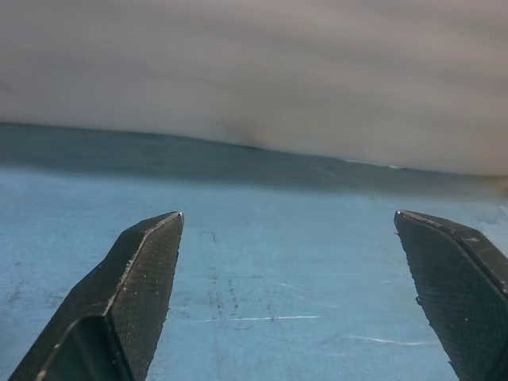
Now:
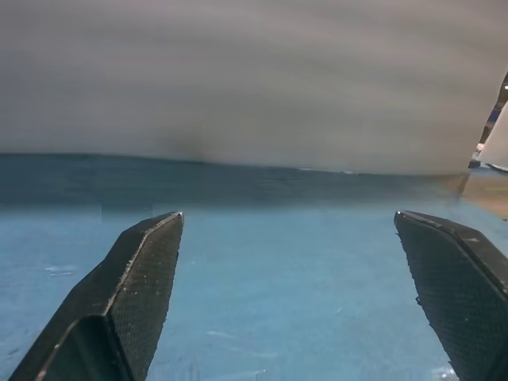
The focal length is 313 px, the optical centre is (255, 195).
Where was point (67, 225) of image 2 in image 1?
[148, 193]
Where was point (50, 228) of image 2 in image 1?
[136, 195]
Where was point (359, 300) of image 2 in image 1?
[407, 277]
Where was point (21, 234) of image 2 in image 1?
[114, 198]
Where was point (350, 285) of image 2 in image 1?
[398, 264]
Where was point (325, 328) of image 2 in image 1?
[377, 295]
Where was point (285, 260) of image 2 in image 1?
[338, 238]
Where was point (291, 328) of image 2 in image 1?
[347, 291]
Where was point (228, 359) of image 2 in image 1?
[297, 308]
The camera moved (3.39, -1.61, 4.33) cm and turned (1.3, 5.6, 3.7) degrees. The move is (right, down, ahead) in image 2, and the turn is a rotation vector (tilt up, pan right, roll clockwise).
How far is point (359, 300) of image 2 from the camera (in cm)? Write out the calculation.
Same point in image 1: (407, 277)
Lens distortion: small
Corrected for the turn = (407, 277) rotated by (-1.3, -5.6, -3.7) degrees = (376, 272)
Shift in y = 272 - 300 = -28 px
Pixels from centre = 272 - 195 = 77 px
Depth = (focal length × move down - pixels from centre × move ahead) / shift = (313 × (-1.61) - 77 × 4.33) / (-28) = (-503.93 - 333.41) / (-28) = -837.34 / (-28) = 29.9 cm
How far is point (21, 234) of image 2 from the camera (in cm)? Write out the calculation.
Same point in image 1: (114, 198)
Lens distortion: too large to triangulate
Depth ≈ 31.1 cm
